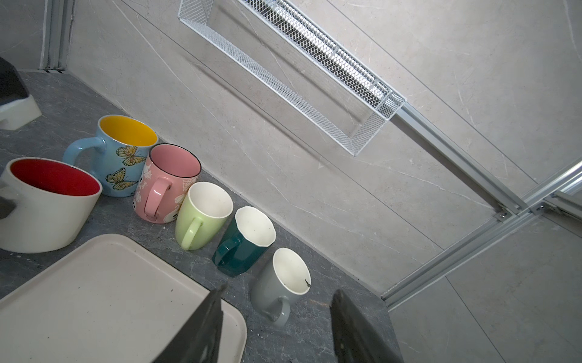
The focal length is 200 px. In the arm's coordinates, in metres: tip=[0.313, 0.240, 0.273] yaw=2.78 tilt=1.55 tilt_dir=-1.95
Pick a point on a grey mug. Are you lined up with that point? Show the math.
Grey mug: pixel (280, 283)
Where the gripper would land if it went straight down: below the picture
Error right in the picture ≈ 0.106 m
Error up in the picture ≈ 0.155 m
Picture right, in the arm's axes = (cos(yaw), sin(yaw)) = (cos(2.78), sin(2.78)) = (-0.935, 0.354)
Picture up, in the arm's axes = (-sin(yaw), cos(yaw)) = (-0.354, -0.935)
Move = error right × picture right + error up × picture up = 0.106 × (-0.935, 0.354) + 0.155 × (-0.354, -0.935) = (-0.154, -0.107) m
Target = tip + move = (0.313, 0.240) + (-0.154, -0.107) = (0.159, 0.133) m
Distance to move = √((-0.154)² + (-0.107)²) = 0.188 m
Lined up (within 0.02 m)? 0.188 ≥ 0.02, so no
